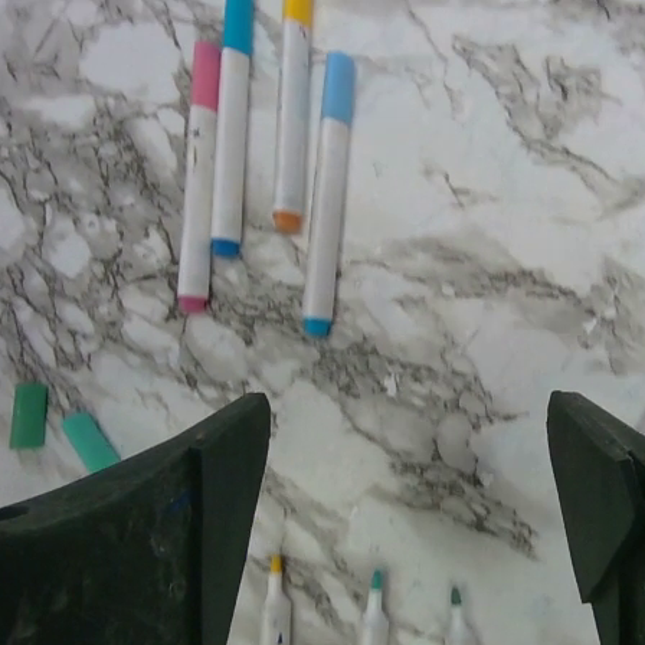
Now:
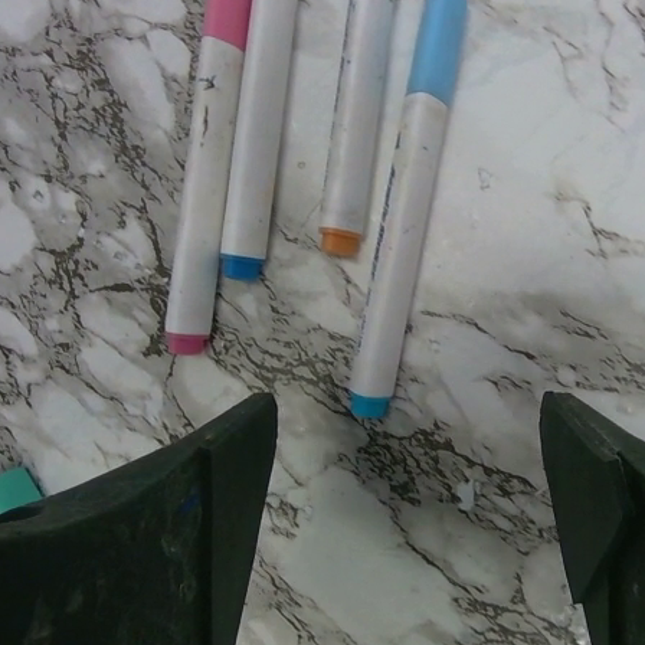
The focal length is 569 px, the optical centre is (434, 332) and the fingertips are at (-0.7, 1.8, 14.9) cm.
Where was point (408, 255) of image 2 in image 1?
[331, 223]
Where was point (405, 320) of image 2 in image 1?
[335, 269]
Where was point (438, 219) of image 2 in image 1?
[350, 199]
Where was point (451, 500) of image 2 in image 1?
[380, 390]
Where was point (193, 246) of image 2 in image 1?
[192, 239]
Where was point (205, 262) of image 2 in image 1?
[201, 248]
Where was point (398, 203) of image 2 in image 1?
[319, 190]
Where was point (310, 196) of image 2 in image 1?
[266, 196]
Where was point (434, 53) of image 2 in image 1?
[333, 93]
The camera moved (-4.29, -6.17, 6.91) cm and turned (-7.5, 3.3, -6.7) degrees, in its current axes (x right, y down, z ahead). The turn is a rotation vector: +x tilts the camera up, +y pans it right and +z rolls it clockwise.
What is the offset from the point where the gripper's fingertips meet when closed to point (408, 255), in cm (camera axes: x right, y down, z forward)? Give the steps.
In image 1: (331, 223)
Lens distortion: small
With the camera's turn undone = (331, 223) rotated by (7.5, -3.3, 6.7) degrees = (311, 128)
Shift in y = 128 - 255 = -127 px
Pixels from centre = 128 - 332 = -204 px
Depth = (focal length * move down - pixels from centre * move ahead) / shift = (569 * (-6.17) - (-204) * 6.91) / (-127) = (-3510.73 - (-1409.64)) / (-127) = -2101.09 / (-127) = 16.5 cm
Right of the camera = (x - centre x) * depth / focal length = (408 - 434) * 16.5 / 569 = -0.8 cm
Down from the camera = (y - centre y) * depth / focal length = (255 - 332) * 16.5 / 569 = -2.2 cm
Offset = (right, down, depth) - fingertips = (-0.8, -2.2, 16.5) - (-0.7, 1.8, 14.9) = (-0.1, -4.0, 1.6) cm
Between the fingers? no
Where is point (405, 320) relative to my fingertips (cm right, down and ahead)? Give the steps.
In image 1: (335, 269)
Lens distortion: small
With the camera's turn undone = (335, 269) rotated by (7.5, -3.3, 6.7) degrees = (311, 177)
Shift in y = 177 - 320 = -143 px
Pixels from centre = 177 - 332 = -155 px
Depth = (focal length * move down - pixels from centre * move ahead) / shift = (569 * (-6.17) - (-155) * 6.91) / (-143) = (-3510.73 - (-1071.05)) / (-143) = -2439.68 / (-143) = 17.1 cm
Right of the camera = (x - centre x) * depth / focal length = (405 - 434) * 17.1 / 569 = -0.9 cm
Down from the camera = (y - centre y) * depth / focal length = (320 - 332) * 17.1 / 569 = -0.4 cm
Offset = (right, down, depth) - fingertips = (-0.9, -0.4, 17.1) - (-0.7, 1.8, 14.9) = (-0.2, -2.2, 2.2) cm
Between the fingers? no
